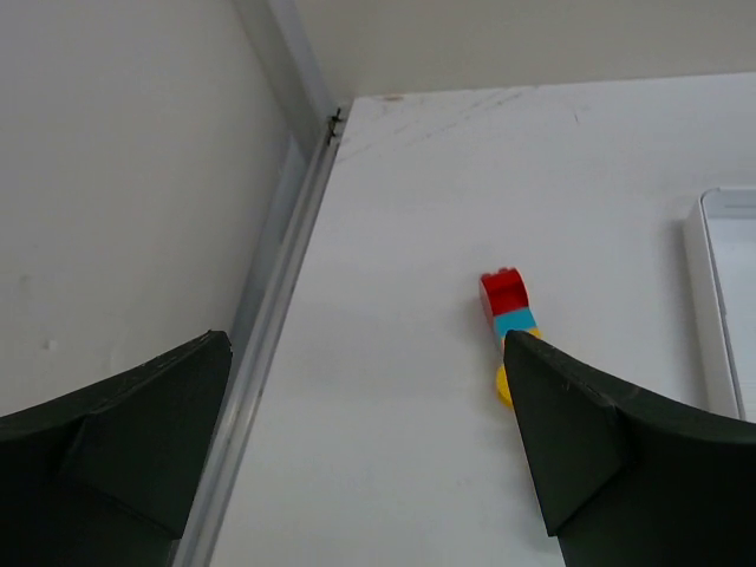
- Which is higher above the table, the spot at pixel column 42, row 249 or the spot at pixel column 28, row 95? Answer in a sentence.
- Of the spot at pixel column 42, row 249 and the spot at pixel column 28, row 95, the spot at pixel column 28, row 95 is higher.
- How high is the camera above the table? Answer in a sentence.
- The lens's height over the table is 40.3 centimetres.
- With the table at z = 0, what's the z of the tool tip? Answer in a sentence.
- The fingertips are 27.0 centimetres off the table.
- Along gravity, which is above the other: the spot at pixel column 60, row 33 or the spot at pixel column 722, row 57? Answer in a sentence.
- The one that's higher is the spot at pixel column 60, row 33.
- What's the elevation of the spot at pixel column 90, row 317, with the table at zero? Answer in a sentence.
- Measured up from the table, the spot at pixel column 90, row 317 is at 13.8 centimetres.
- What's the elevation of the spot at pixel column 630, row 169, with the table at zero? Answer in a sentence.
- The spot at pixel column 630, row 169 is 0.0 centimetres above the table.
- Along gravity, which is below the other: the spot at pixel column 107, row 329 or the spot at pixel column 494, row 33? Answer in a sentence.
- The one that's lower is the spot at pixel column 494, row 33.
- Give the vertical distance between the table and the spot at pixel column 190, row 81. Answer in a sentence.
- Measured up from the table, the spot at pixel column 190, row 81 is at 15.6 centimetres.
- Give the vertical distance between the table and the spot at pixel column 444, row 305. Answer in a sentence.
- Measured up from the table, the spot at pixel column 444, row 305 is at 0.0 centimetres.
